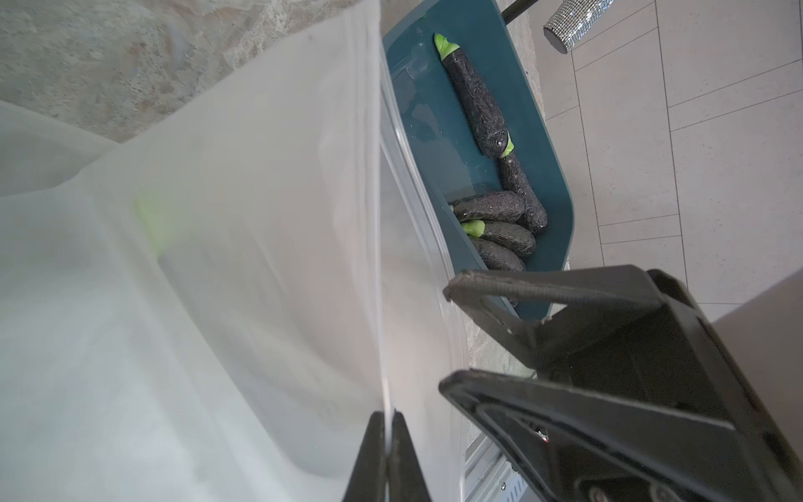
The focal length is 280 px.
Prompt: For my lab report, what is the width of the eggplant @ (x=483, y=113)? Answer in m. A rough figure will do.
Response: 0.04

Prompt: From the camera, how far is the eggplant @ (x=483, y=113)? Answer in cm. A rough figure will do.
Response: 36

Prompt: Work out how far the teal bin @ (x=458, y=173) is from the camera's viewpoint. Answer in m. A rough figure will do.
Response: 0.37

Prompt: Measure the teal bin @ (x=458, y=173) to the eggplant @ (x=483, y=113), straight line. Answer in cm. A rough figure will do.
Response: 7

